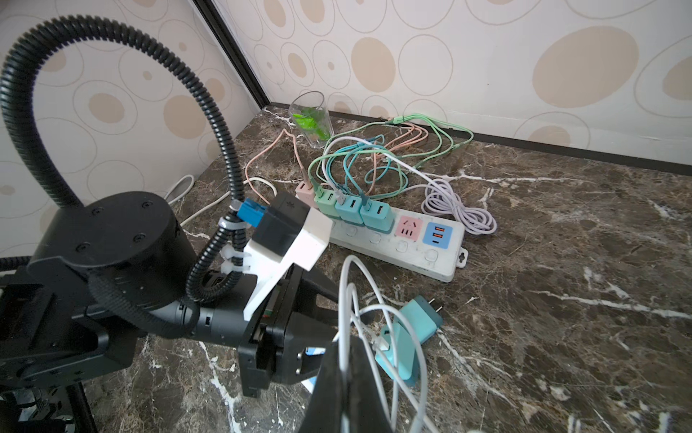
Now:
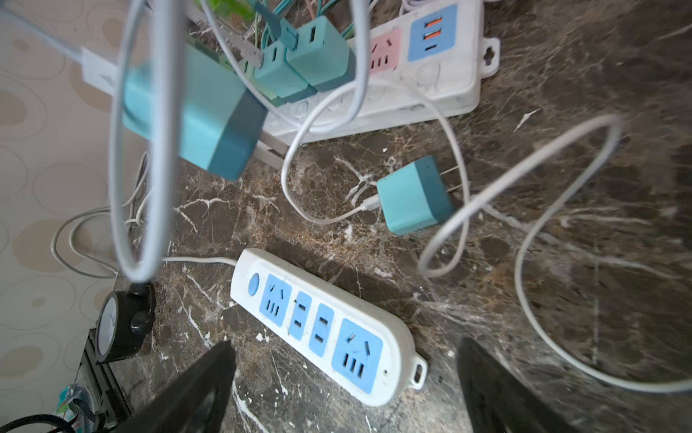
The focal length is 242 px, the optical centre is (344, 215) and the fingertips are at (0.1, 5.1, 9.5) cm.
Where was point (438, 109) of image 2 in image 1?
[432, 274]
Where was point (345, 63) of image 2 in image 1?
[389, 226]
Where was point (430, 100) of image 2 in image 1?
[429, 270]
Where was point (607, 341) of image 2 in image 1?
out of view
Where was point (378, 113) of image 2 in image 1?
[400, 260]
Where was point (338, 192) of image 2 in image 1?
[358, 290]
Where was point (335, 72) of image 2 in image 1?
[383, 228]
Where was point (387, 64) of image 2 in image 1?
[411, 236]
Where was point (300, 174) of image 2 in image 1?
[333, 265]
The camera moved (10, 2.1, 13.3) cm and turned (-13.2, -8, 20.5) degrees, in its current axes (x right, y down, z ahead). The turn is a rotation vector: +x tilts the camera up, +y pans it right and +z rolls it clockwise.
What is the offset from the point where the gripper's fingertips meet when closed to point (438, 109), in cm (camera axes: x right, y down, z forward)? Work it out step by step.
In image 1: (432, 274)
Lens distortion: small, but non-square pixels can throw off triangulation
Estimated depth ~ 17.9 cm
Right of the camera ~ 7.0 cm
Down from the camera ~ -7.3 cm
From the fingertips = (right, down, depth) - fingertips = (7.0, -7.3, 17.9) - (0.1, 5.1, 9.5) = (6.9, -12.4, 8.4) cm
Between the fingers? no
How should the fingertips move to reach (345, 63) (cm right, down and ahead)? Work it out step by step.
In image 1: (389, 226)
Lens distortion: small, but non-square pixels can throw off triangulation
Estimated depth ~ 19.9 cm
Right of the camera ~ 0.1 cm
Down from the camera ~ -11.6 cm
From the fingertips = (right, down, depth) - fingertips = (0.1, -11.6, 19.9) - (0.1, 5.1, 9.5) = (0.0, -16.7, 10.4) cm
Between the fingers? no
